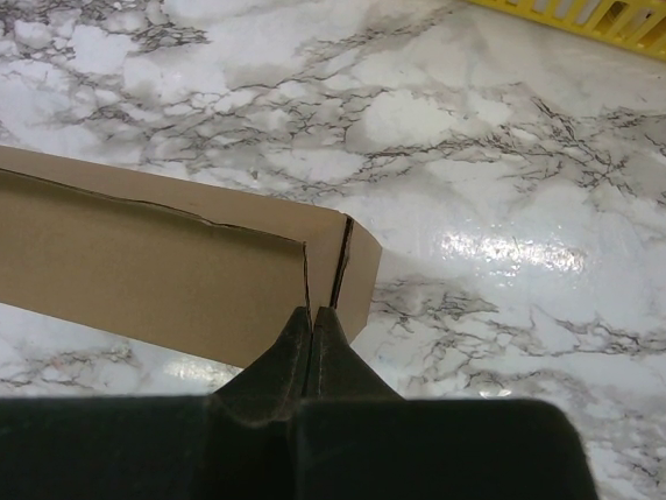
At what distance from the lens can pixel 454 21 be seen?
0.343 meters

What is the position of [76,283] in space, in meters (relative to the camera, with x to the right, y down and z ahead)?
(-0.098, 0.013, 0.174)

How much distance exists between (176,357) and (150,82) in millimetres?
227

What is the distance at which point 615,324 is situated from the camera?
1.022 feet

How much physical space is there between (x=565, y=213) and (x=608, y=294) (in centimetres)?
6.3

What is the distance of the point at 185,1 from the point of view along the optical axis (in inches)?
14.97

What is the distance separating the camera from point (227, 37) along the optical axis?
37.2 centimetres

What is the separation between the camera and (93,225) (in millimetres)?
169

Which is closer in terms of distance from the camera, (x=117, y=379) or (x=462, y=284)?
(x=462, y=284)

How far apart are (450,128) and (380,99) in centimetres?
5.7

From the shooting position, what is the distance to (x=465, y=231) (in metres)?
0.332

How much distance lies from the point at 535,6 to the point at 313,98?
166 mm

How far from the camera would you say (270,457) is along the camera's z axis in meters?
0.049

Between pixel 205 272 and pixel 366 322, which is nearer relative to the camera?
pixel 205 272

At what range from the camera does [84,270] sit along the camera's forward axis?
0.172m

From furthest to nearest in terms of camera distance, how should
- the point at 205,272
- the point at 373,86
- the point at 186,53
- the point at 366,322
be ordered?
1. the point at 186,53
2. the point at 373,86
3. the point at 366,322
4. the point at 205,272

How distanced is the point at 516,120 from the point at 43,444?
0.353 m

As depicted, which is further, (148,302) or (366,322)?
(366,322)

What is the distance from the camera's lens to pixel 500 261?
32.7 centimetres

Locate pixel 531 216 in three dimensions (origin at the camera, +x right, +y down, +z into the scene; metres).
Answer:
(0.142, -0.024, 0.325)

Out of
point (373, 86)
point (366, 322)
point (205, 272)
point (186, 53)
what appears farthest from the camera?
point (186, 53)

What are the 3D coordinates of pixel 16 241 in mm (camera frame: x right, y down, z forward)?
(-123, -3, 177)
